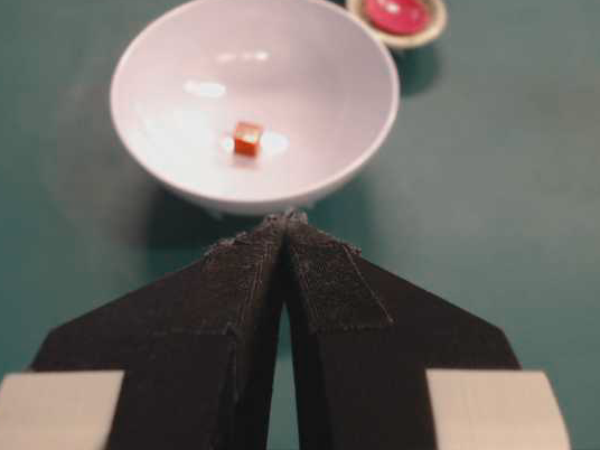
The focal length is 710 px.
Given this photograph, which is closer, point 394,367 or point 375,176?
point 394,367

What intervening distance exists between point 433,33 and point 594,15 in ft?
0.389

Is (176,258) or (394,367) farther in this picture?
(176,258)

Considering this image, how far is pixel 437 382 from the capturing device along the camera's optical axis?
0.078 metres

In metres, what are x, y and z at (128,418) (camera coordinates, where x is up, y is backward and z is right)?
(-0.020, -0.074, -0.018)

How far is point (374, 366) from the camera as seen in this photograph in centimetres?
8.1

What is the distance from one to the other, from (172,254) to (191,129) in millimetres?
58

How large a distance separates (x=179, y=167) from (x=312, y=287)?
0.201 meters

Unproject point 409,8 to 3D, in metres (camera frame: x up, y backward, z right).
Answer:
(0.110, -0.361, 0.055)

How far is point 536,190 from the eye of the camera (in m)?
0.318

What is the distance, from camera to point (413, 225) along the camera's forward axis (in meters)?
0.304

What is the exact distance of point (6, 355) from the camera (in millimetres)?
261

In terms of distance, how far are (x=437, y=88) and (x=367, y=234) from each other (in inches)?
4.12

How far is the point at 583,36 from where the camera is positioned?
1.293 feet

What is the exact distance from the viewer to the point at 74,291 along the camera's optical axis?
11.00 inches

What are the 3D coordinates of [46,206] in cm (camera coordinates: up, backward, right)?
(0.8, -30.8, -11.1)

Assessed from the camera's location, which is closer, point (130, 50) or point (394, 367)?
point (394, 367)

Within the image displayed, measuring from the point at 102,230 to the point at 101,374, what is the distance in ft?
0.756

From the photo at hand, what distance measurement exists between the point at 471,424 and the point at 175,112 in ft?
0.836

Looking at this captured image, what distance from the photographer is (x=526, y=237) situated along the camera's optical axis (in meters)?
0.300

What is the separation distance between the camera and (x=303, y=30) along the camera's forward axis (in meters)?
0.316
